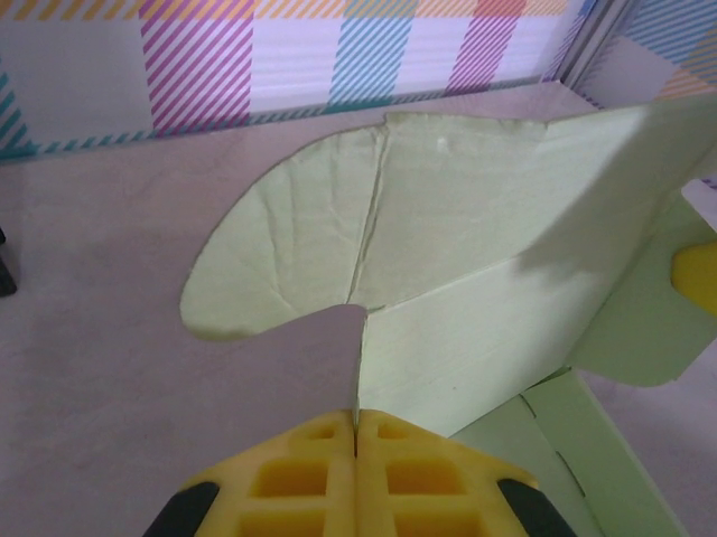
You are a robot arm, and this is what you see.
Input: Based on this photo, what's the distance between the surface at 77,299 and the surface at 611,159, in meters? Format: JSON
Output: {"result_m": 0.262}
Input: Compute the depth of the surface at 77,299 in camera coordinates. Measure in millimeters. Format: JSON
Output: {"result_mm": 246}
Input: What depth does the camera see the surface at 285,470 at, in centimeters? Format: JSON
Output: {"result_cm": 7.0}
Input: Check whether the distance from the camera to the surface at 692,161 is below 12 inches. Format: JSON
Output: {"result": true}
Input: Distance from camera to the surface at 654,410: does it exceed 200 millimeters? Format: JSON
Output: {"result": true}
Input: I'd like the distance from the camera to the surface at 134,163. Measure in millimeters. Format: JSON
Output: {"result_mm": 325}
